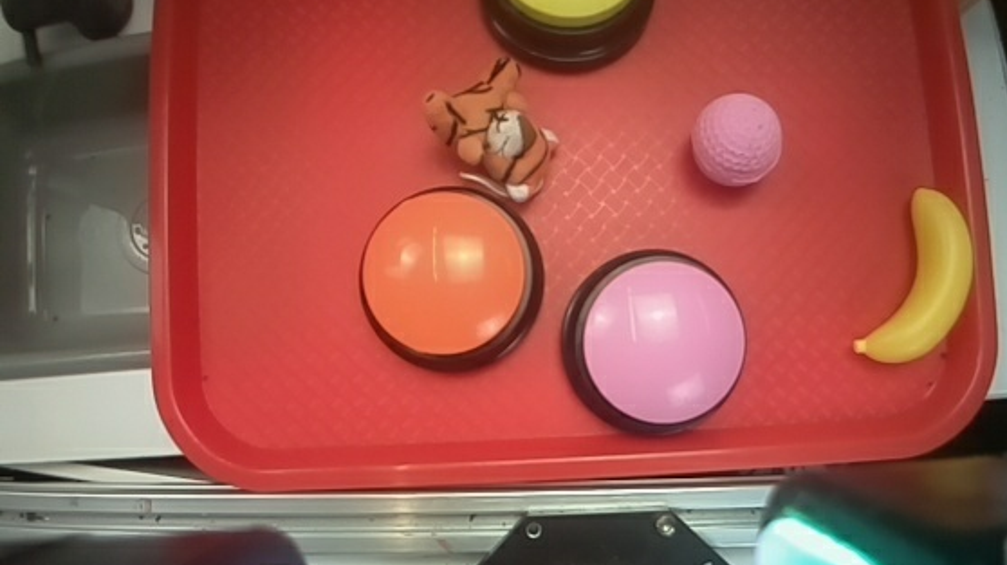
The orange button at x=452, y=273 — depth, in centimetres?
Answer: 26.1 cm
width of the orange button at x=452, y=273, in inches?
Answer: 3.2 in
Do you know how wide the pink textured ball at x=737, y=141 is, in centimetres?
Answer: 4.0 cm
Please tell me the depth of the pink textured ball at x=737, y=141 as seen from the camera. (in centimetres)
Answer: 25.9 cm
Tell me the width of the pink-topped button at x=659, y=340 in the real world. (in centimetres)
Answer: 8.3 cm
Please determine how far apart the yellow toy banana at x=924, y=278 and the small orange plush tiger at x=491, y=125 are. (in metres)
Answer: 0.221 m
